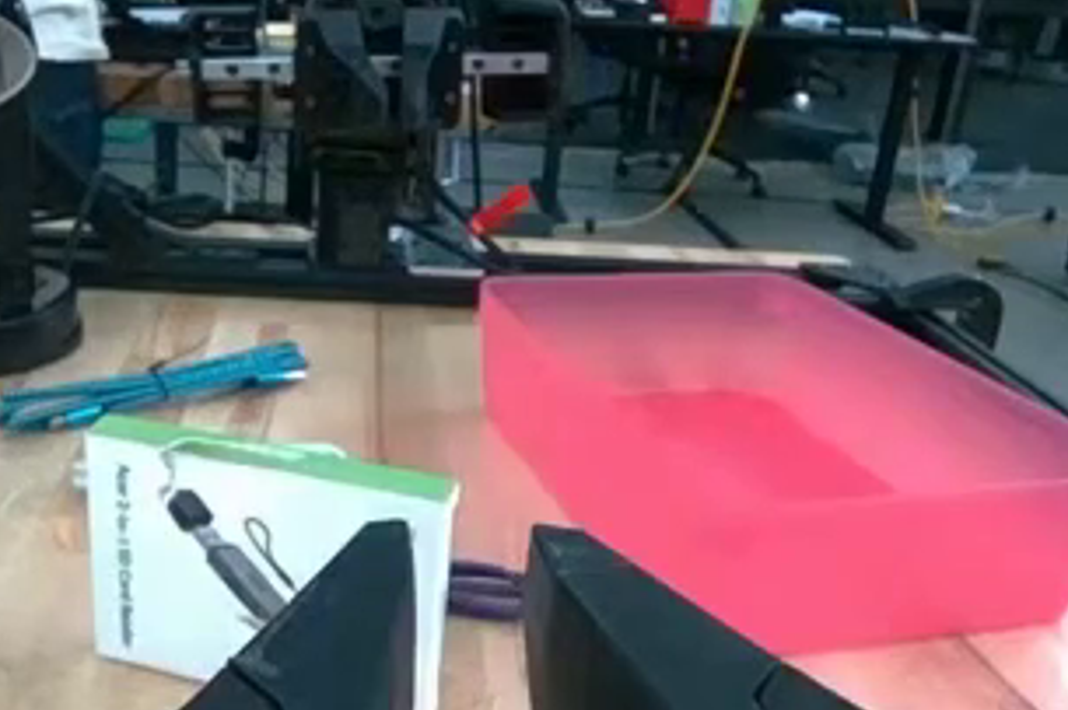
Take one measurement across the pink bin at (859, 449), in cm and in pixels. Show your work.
True span: about 27.6 cm
Opposite edges: (484, 308), (1062, 608)
Span in the image = sqrt((1062 - 484)^2 + (608 - 308)^2) = 651 px
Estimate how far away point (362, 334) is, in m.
0.699
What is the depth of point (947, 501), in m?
0.389
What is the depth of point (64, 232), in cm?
74.8
